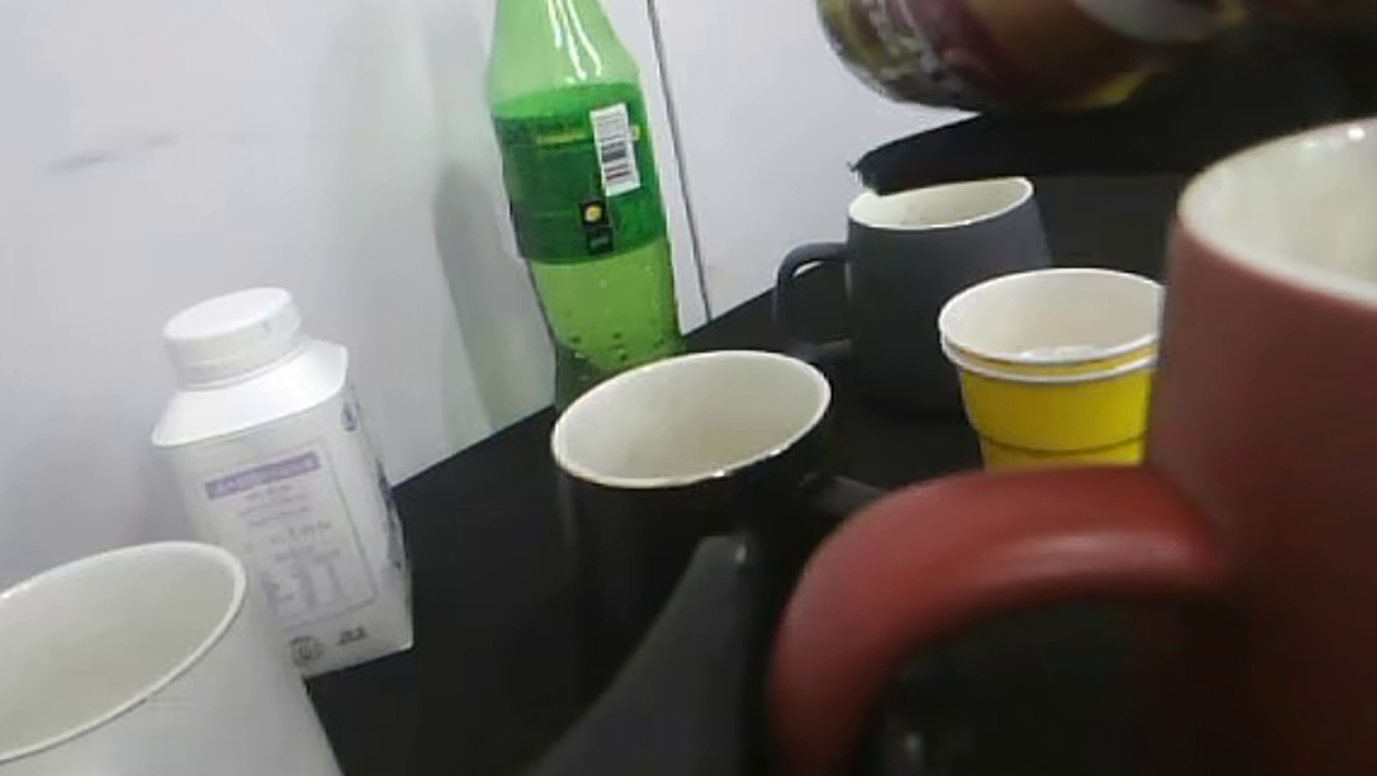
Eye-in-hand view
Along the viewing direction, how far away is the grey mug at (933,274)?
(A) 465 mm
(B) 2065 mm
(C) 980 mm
(A) 465 mm
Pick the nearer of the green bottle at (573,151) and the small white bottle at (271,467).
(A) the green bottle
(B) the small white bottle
(B) the small white bottle
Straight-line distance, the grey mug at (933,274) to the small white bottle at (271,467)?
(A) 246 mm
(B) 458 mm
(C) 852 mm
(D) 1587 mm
(A) 246 mm
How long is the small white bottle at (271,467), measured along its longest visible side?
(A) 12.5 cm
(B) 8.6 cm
(A) 12.5 cm
